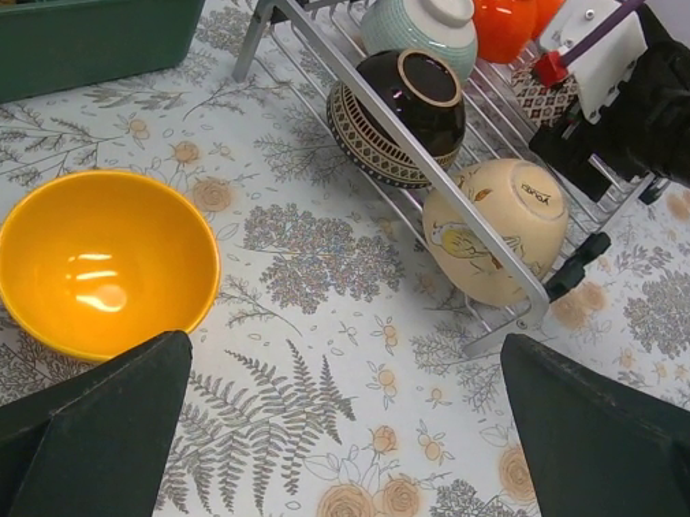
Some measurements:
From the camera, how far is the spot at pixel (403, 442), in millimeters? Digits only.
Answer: 367
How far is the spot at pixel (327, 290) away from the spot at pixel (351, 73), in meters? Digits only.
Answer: 0.153
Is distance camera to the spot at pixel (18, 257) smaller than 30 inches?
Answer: Yes
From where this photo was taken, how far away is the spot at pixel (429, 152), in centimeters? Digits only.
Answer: 38.7
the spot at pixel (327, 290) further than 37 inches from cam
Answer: No
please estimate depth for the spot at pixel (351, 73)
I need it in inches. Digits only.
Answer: 14.5
